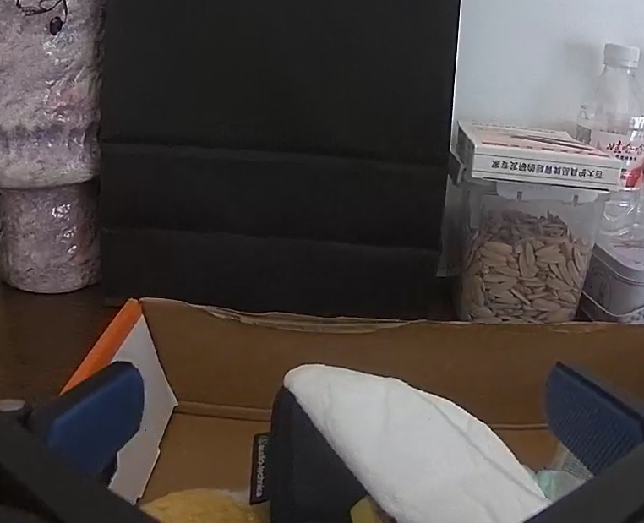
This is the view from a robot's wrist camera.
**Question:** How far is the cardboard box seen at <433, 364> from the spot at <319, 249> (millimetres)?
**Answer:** 155 millimeters

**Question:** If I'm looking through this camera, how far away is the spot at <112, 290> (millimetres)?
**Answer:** 481 millimeters

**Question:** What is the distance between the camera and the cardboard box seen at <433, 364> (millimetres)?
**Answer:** 335 millimeters

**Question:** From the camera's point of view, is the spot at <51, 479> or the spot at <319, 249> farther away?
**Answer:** The spot at <319, 249>

